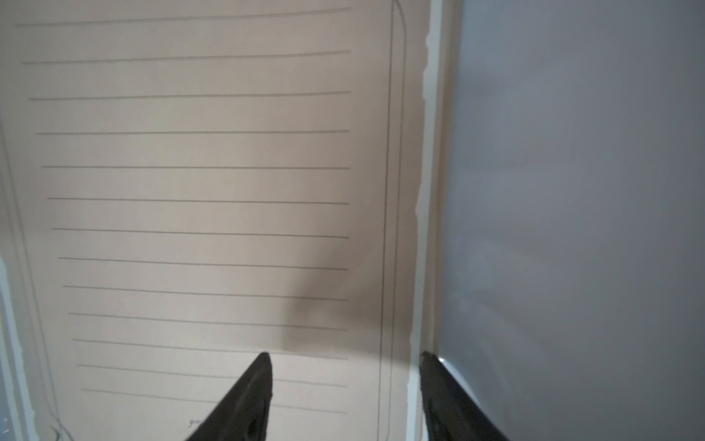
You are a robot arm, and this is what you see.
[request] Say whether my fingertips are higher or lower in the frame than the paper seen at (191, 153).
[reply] lower
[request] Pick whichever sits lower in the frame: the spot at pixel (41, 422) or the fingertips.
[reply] the spot at pixel (41, 422)
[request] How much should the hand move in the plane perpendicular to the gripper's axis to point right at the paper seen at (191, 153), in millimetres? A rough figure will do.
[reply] 58 mm left, then 68 mm up
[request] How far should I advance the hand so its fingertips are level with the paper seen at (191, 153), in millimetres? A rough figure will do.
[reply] 30 mm
